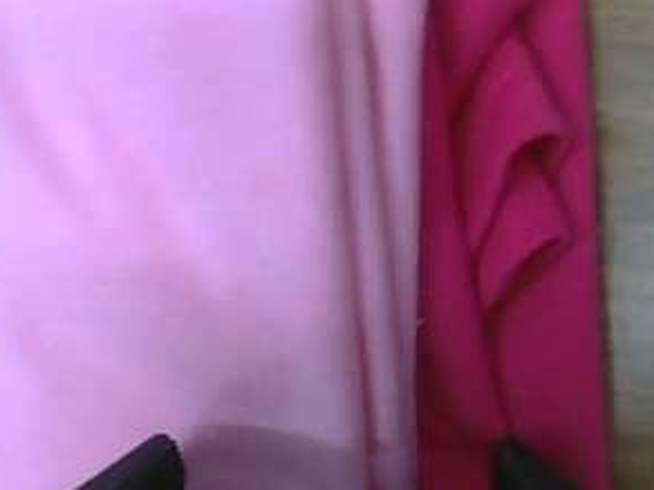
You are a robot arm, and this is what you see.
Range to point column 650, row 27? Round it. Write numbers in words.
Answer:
fourteen centimetres
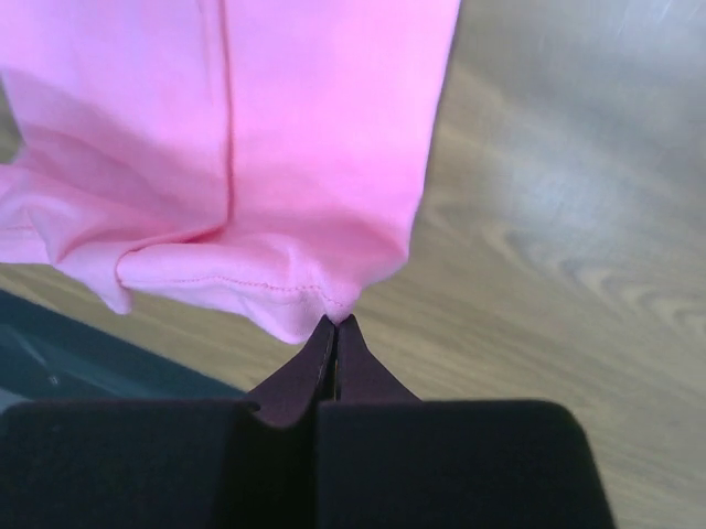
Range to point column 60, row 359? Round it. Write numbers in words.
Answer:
thirty-three centimetres
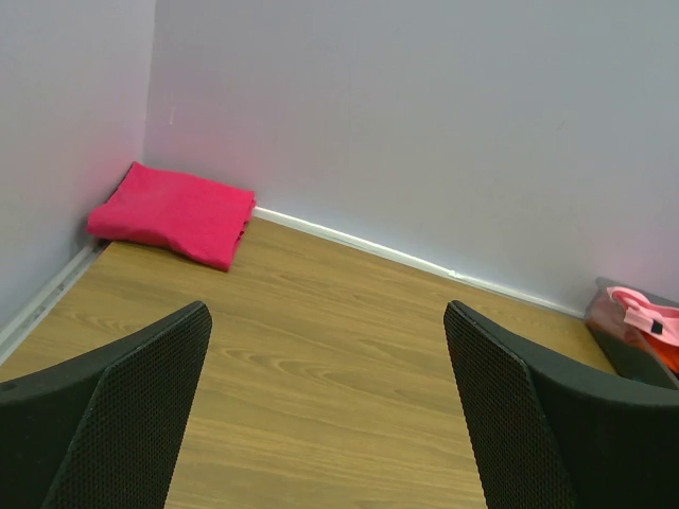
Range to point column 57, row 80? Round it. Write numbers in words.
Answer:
forty-three centimetres
